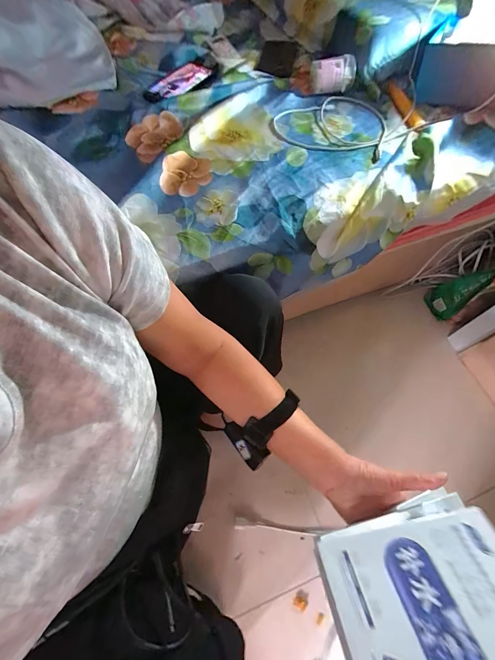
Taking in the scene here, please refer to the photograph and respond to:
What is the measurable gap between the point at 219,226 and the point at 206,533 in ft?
2.19

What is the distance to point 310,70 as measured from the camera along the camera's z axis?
0.64 metres

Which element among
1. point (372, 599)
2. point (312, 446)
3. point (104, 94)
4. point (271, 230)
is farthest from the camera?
point (104, 94)

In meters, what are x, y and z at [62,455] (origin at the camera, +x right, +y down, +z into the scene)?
(-0.119, 0.081, 0.186)

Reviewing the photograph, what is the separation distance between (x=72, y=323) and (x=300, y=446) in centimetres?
28.5

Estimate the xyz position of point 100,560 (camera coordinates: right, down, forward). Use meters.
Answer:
(-0.149, 0.234, 0.294)

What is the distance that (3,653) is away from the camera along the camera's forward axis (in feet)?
0.53

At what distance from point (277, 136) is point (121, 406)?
0.56m

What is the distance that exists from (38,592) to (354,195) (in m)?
0.57

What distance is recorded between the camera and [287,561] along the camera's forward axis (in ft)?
2.11

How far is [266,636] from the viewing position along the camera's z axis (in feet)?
1.95

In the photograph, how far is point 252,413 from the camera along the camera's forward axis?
0.37 metres

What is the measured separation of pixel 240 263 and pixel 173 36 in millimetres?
669

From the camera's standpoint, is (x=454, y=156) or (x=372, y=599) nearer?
(x=372, y=599)

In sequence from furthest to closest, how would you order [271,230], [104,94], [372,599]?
1. [104,94]
2. [271,230]
3. [372,599]

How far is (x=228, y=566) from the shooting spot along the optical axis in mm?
642

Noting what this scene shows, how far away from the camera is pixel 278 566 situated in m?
0.64

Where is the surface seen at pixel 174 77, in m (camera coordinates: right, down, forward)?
(-0.155, -0.533, 0.611)

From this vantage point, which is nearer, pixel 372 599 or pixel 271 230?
pixel 372 599

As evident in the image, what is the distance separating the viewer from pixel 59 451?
18.7 centimetres

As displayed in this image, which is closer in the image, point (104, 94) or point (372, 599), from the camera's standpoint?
point (372, 599)

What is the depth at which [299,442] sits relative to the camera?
35.7cm

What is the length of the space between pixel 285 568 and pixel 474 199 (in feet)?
2.72
